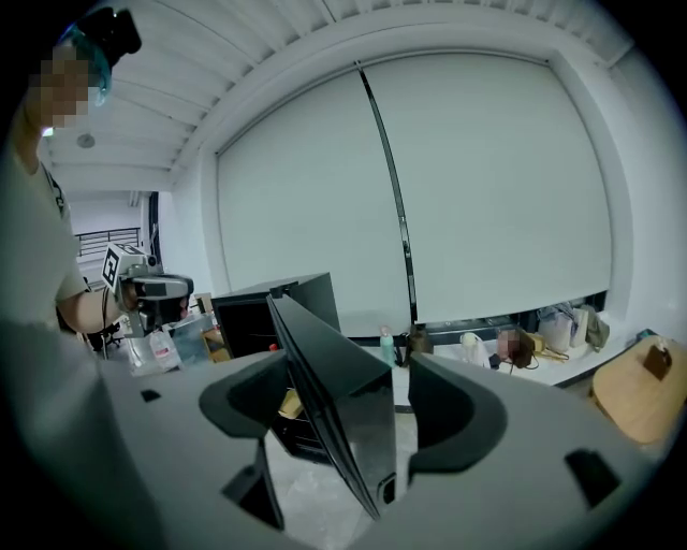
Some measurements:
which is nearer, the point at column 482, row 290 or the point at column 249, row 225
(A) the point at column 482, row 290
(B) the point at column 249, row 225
A
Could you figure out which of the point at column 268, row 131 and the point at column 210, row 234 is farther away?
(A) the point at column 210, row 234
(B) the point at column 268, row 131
A
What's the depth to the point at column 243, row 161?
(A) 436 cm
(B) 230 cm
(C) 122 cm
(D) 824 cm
C
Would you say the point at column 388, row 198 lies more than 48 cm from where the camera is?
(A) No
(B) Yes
B
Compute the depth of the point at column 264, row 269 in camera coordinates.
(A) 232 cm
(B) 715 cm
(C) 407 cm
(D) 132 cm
D
